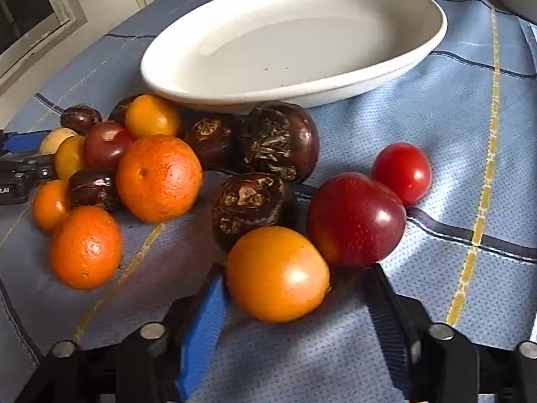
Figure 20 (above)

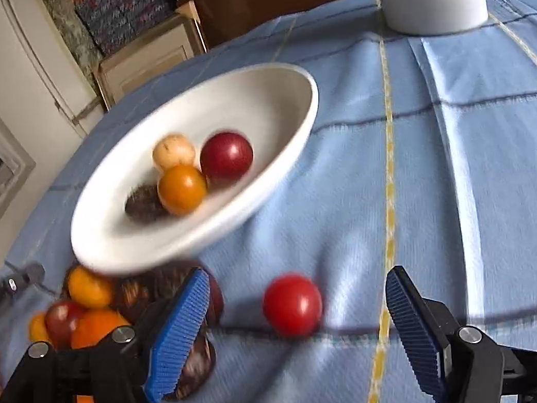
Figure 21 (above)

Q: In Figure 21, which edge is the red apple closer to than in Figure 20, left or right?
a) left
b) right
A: a
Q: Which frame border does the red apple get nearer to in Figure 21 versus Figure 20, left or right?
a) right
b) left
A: b
